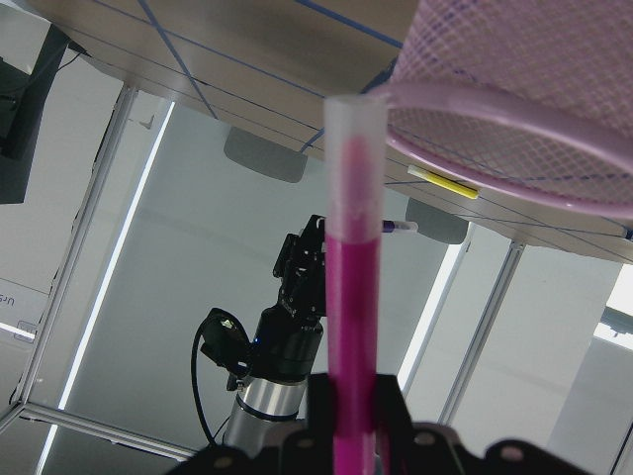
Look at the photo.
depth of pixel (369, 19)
12.1 in
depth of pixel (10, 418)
46.8 in
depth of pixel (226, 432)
21.4 in
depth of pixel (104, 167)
47.2 in
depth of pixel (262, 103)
29.7 in
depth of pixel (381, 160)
4.8 in
